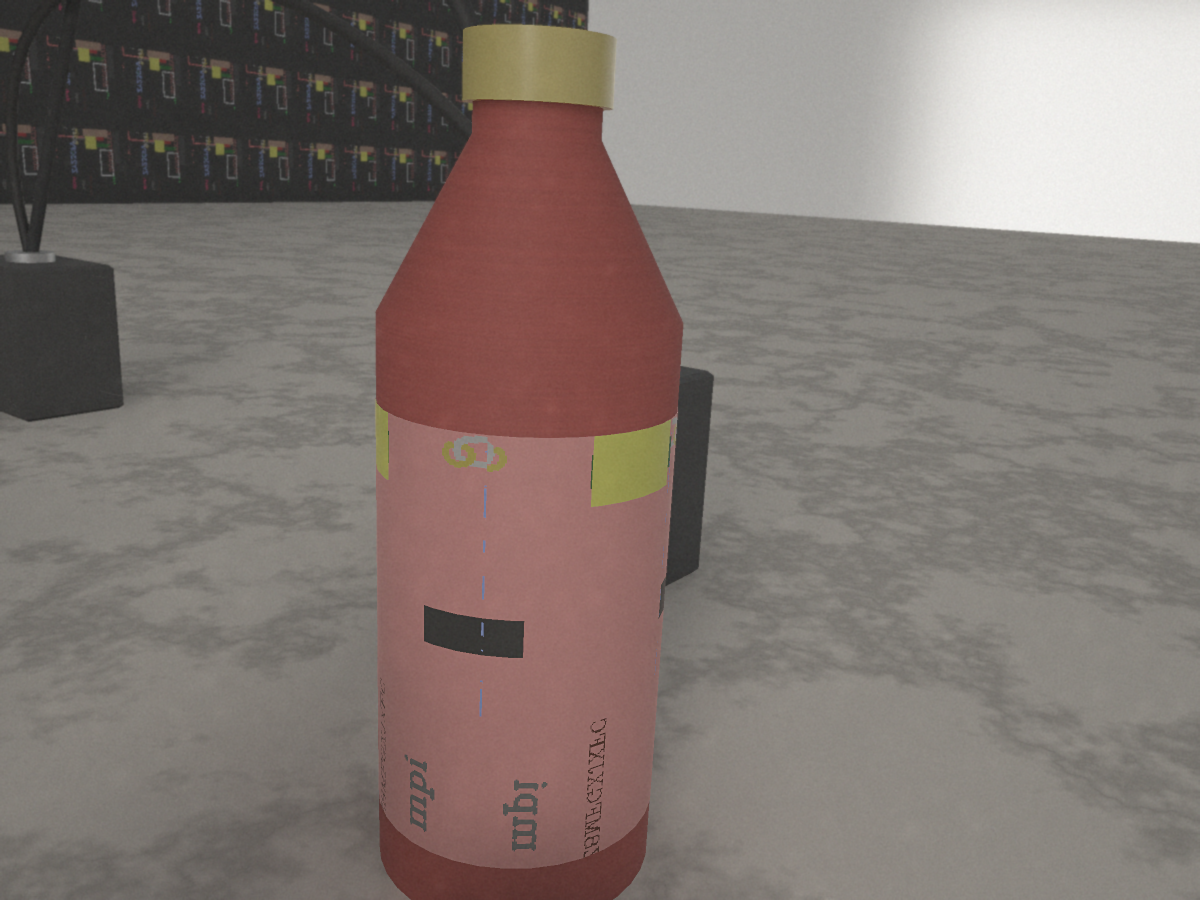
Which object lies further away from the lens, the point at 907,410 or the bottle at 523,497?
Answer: The point at 907,410
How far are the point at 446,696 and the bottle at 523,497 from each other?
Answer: 4.6 cm
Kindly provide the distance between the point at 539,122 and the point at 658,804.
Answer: 17.0 cm
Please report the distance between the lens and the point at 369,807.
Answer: 25.7 cm
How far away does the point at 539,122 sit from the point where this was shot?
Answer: 19.3 cm
